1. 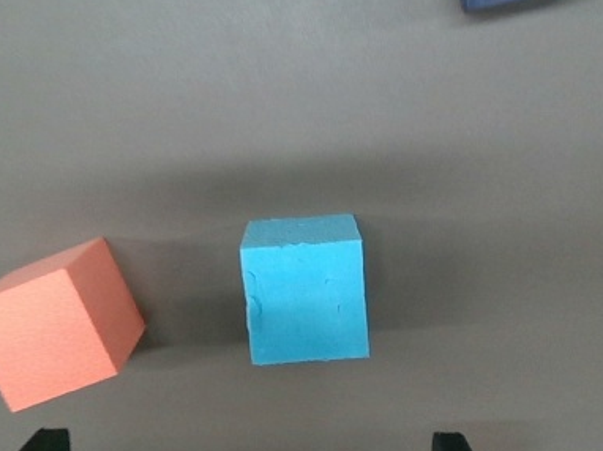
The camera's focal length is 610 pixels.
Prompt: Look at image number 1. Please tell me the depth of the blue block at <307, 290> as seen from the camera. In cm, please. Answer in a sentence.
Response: The photo places the blue block at <307, 290> at a depth of 29.4 centimeters.

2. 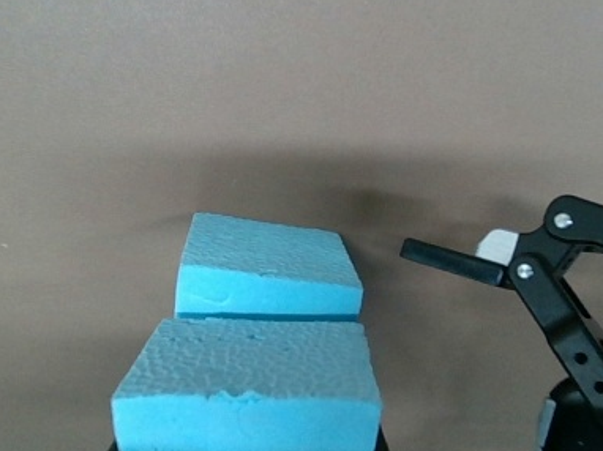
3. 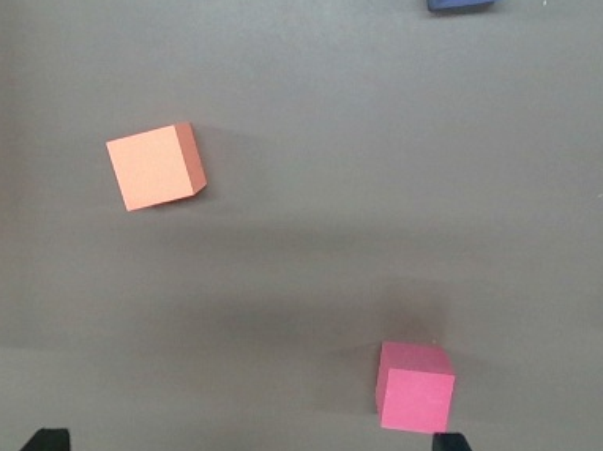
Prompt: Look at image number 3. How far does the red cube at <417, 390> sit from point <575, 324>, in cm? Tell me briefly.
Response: Straight-line distance, point <575, 324> to the red cube at <417, 390>: 17.4 centimeters.

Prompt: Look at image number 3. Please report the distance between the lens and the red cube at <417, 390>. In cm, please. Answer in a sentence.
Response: The z-distance from the camera to the red cube at <417, 390> is 54.1 centimeters.

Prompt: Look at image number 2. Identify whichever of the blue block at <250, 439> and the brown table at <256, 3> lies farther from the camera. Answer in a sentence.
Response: Of the pair the blue block at <250, 439> and the brown table at <256, 3>, the one farther out is the brown table.

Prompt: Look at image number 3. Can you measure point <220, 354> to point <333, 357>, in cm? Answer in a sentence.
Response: The actual distance between point <220, 354> and point <333, 357> is close to 11.2 centimeters.

